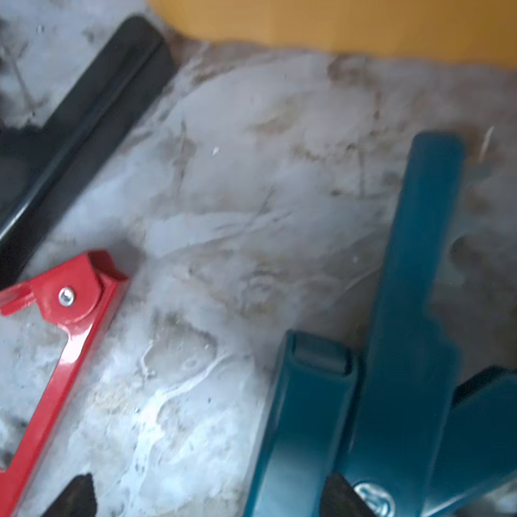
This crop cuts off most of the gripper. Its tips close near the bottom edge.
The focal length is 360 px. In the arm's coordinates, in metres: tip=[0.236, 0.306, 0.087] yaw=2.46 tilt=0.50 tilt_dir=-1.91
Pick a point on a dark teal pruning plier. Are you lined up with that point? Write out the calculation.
Dark teal pruning plier: at (292, 460)
Going straight down, the gripper lands at: (239, 408)
Error right in the picture ≈ 0.023 m
Error up in the picture ≈ -0.006 m
Picture right, in the arm's axes = (cos(yaw), sin(yaw)) = (cos(2.46), sin(2.46)) = (-0.777, 0.630)
Picture up, in the arm's axes = (-sin(yaw), cos(yaw)) = (-0.630, -0.777)
Move = error right · picture right + error up · picture up = 0.023 · (-0.777, 0.630) + (-0.006) · (-0.630, -0.777) = (-0.014, 0.019) m
Goal = tip + move = (0.236, 0.306) + (-0.014, 0.019) = (0.222, 0.325) m
Length of the move = √((-0.014)² + 0.019²) = 0.024 m
Lined up (within 0.02 m)? 0.024 ≥ 0.02, so no
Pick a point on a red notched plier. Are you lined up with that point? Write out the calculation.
Red notched plier: at (67, 299)
Going straight down, the gripper lands at: (239, 408)
Error right in the picture ≈ -0.069 m
Error up in the picture ≈ 0.047 m
Picture right, in the arm's axes = (cos(yaw), sin(yaw)) = (cos(2.46), sin(2.46)) = (-0.777, 0.630)
Picture up, in the arm's axes = (-sin(yaw), cos(yaw)) = (-0.630, -0.777)
Move = error right · picture right + error up · picture up = -0.069 · (-0.777, 0.630) + 0.047 · (-0.630, -0.777) = (0.024, -0.080) m
Goal = tip + move = (0.236, 0.306) + (0.024, -0.080) = (0.260, 0.226) m
Length of the move = √(0.024² + (-0.080)²) = 0.084 m
Lined up (within 0.02 m)? 0.084 ≥ 0.02, so no
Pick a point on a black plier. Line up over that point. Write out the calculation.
Black plier: at (14, 177)
Going straight down, the gripper lands at: (239, 408)
Error right in the picture ≈ -0.092 m
Error up in the picture ≈ 0.095 m
Picture right, in the arm's axes = (cos(yaw), sin(yaw)) = (cos(2.46), sin(2.46)) = (-0.777, 0.630)
Picture up, in the arm's axes = (-sin(yaw), cos(yaw)) = (-0.630, -0.777)
Move = error right · picture right + error up · picture up = -0.092 · (-0.777, 0.630) + 0.095 · (-0.630, -0.777) = (0.012, -0.132) m
Goal = tip + move = (0.236, 0.306) + (0.012, -0.132) = (0.248, 0.174) m
Length of the move = √(0.012² + (-0.132)²) = 0.133 m
Already lined up (within 0.02 m)? 0.133 ≥ 0.02, so no
